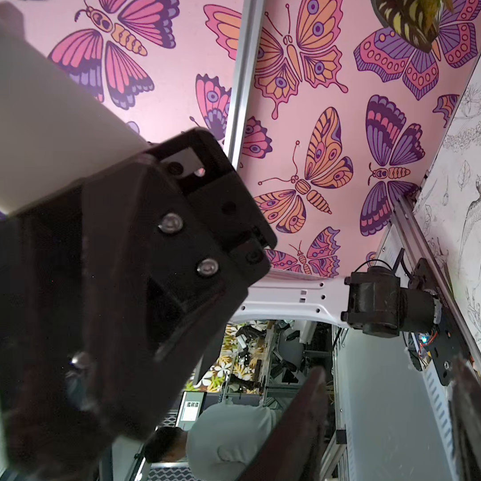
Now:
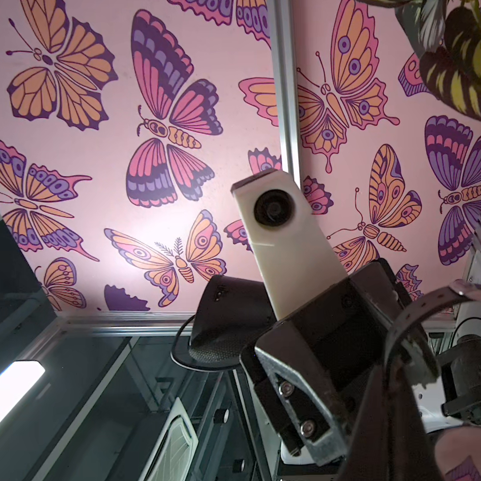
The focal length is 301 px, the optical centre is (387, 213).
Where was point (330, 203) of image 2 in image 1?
[269, 149]
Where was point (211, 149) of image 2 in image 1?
[158, 61]
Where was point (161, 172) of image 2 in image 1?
[92, 68]
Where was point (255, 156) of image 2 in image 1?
[203, 82]
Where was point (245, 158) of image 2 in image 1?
[192, 81]
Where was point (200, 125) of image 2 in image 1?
[152, 33]
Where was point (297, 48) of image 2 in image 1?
out of view
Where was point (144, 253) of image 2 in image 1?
hidden
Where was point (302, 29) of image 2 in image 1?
out of view
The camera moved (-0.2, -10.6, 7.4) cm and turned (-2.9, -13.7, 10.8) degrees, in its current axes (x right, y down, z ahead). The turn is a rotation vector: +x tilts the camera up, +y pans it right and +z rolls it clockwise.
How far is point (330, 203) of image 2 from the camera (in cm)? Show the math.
Match in image 1: (269, 149)
Lens distortion: small, but non-square pixels can throw off triangulation
Depth by eye ~ 59.7 cm
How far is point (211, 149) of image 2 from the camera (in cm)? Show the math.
Match in image 1: (158, 61)
Lens distortion: small, but non-square pixels can throw off triangulation
Depth by eye ~ 53.0 cm
